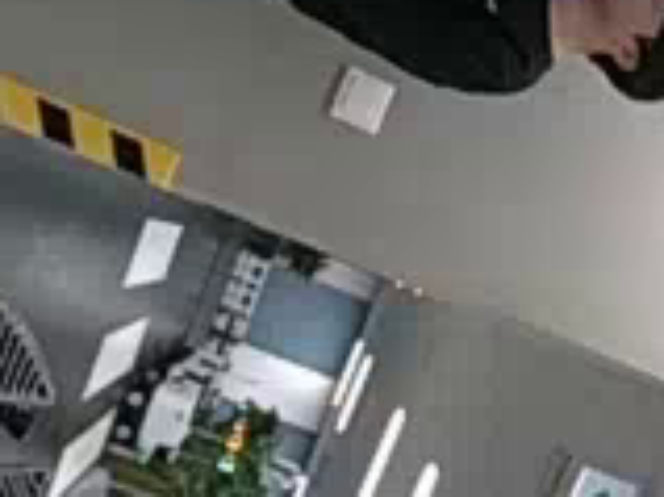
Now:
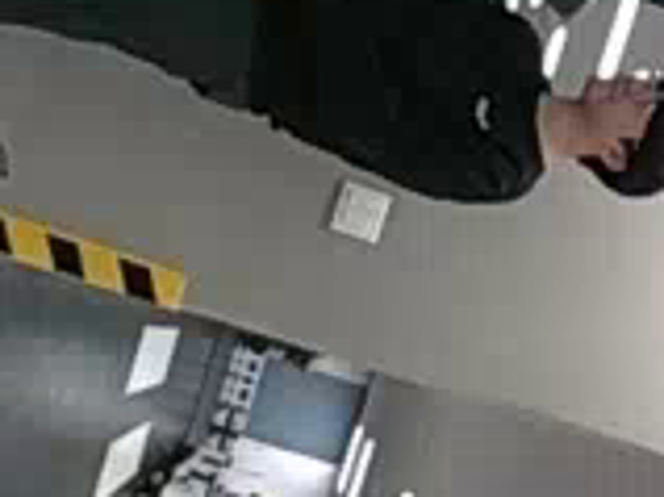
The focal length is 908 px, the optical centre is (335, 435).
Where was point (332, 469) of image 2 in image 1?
[329, 383]
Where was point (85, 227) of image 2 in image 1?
[72, 93]
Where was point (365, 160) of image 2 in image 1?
[365, 38]
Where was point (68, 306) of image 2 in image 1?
[68, 193]
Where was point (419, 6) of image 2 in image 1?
out of view
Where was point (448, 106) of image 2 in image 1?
out of view
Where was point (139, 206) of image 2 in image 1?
[135, 77]
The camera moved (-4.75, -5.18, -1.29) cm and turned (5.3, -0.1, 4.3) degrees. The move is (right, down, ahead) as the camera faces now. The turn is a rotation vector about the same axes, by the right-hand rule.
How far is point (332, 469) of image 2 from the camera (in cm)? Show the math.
Match in image 1: (329, 383)
Lens distortion: small
Corrected for the turn = (329, 383) rotated by (-5.3, 0.1, -4.3) degrees = (330, 468)
Parallax in x = 330 - 332 = -2 px, too small to triangulate
Depth by eye ≈ 1225.2 cm
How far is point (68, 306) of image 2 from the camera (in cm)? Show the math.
Match in image 1: (68, 193)
Lens distortion: small
Corrected for the turn = (68, 193) rotated by (-5.3, 0.1, -4.3) degrees = (61, 301)
Parallax in x = 61 - 68 = -7 px, too small to triangulate
Depth by eye ≈ 443.5 cm
